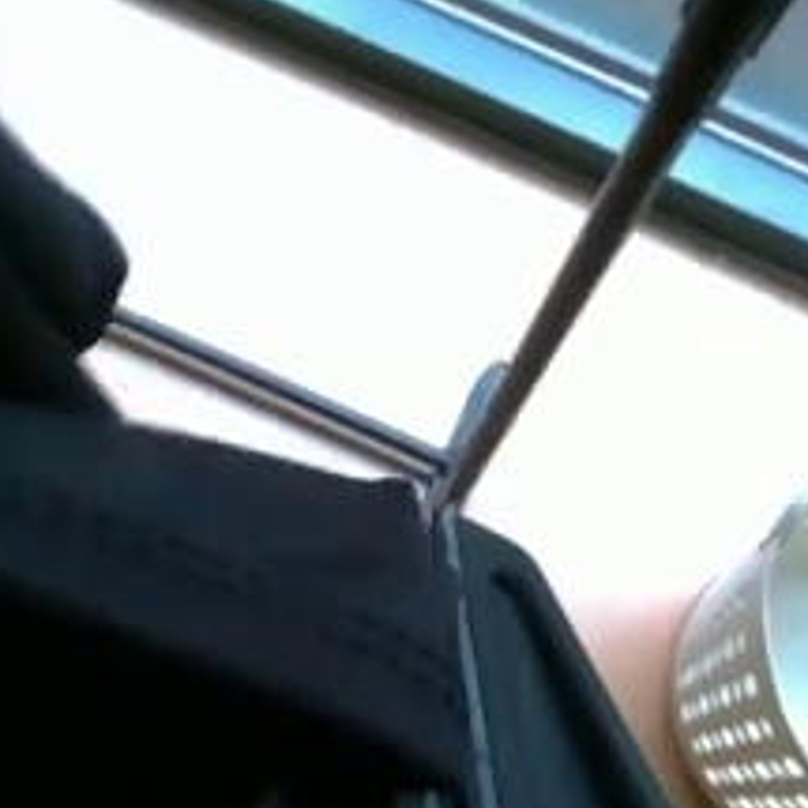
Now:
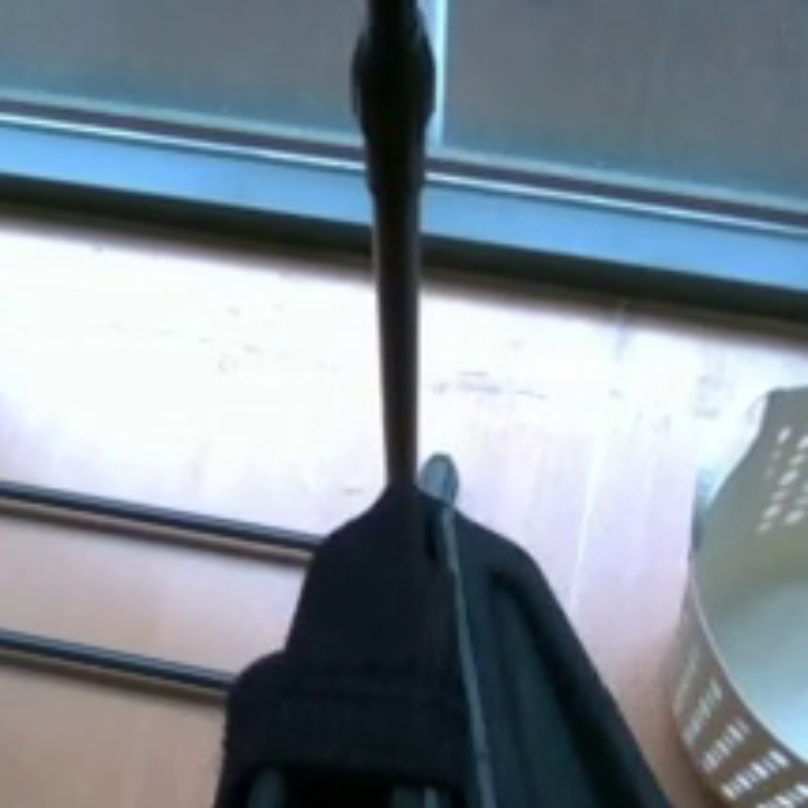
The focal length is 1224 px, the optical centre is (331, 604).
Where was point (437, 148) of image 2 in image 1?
[586, 35]
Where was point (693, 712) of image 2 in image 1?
[705, 693]
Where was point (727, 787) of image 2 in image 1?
[712, 772]
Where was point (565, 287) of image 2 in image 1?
[671, 218]
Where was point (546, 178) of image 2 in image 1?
hidden
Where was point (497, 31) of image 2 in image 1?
out of view
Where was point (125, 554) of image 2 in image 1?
[153, 384]
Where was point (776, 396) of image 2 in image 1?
out of view
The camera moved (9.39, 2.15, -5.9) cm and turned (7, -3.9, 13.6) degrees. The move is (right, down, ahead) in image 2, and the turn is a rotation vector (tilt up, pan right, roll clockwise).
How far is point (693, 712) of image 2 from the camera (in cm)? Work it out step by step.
In image 1: (705, 693)
Lens distortion: small
With the camera's turn undone = (705, 693) rotated by (-7, 3.9, -13.6) degrees = (832, 743)
Parallax in x = 832 - 693 = 139 px
Pixels from centre = 832 - 331 = 501 px
Depth = (focal length * move right - pixels from centre * move ahead) / parallax = (1224 * 9.39 - 501 * (-5.9)) / 139 = (11493.36 - (-2955.9)) / 139 = 14449.26 / 139 = 104.0 cm
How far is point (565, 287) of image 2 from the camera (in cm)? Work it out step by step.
In image 1: (671, 218)
Lens distortion: small
With the camera's turn undone = (671, 218) rotated by (-7, 3.9, -13.6) degrees = (666, 293)
Parallax in x = 666 - 565 = 101 px
Pixels from centre = 666 - 331 = 335 px
Depth = (focal length * move right - pixels from centre * move ahead) / parallax = (1224 * 9.39 - 335 * (-5.9)) / 101 = (11493.36 - (-1976.5)) / 101 = 13469.86 / 101 = 133.4 cm
